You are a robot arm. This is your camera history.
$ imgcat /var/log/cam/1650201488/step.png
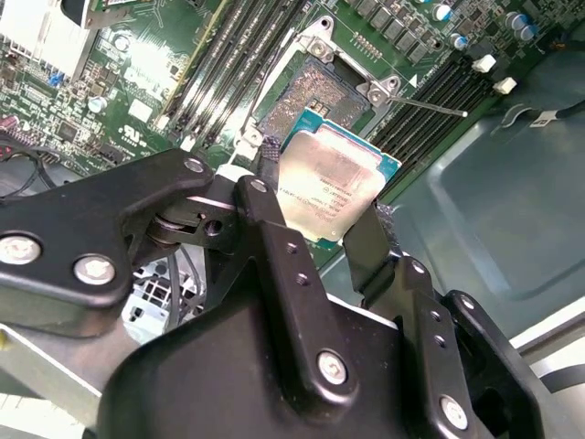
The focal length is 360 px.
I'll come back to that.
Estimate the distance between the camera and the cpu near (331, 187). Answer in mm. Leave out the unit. 146
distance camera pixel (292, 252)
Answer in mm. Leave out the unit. 88
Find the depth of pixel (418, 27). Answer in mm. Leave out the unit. 211
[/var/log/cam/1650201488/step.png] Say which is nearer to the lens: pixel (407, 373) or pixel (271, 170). pixel (407, 373)
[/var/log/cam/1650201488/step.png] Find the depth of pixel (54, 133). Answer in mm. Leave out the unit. 254
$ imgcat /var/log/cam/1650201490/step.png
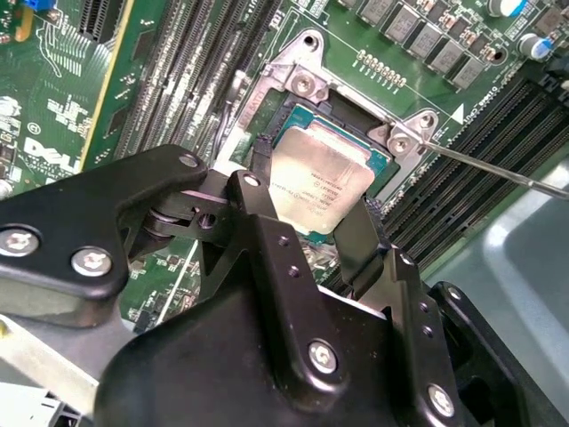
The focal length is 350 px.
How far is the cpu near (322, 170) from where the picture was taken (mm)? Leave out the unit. 143
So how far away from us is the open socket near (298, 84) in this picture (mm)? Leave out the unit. 130
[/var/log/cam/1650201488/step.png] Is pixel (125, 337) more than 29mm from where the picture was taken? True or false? True
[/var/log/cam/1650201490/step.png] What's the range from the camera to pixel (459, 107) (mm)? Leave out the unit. 138
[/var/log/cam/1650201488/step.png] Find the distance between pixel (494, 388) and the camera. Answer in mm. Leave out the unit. 93
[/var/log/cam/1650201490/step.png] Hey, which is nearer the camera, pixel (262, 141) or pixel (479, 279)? pixel (262, 141)
